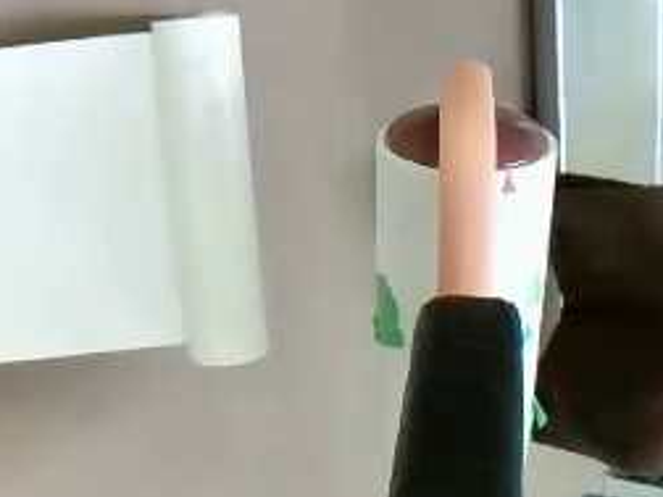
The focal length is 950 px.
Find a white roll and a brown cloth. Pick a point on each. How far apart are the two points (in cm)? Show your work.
White roll: pixel (198, 51), depth ≈ 26.6 cm
Brown cloth: pixel (638, 364), depth ≈ 46.1 cm
Gap across the image ≈ 20.9 cm
Depth gap = 46.1 − 26.6 = 19.5 cm
Straight-line distance = √(gap across the image² + depth gap²) = √(20.9² + 19.5²) = 28.6 cm
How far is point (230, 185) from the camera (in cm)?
28.0
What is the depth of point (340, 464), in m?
0.502
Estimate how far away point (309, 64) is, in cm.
43.8
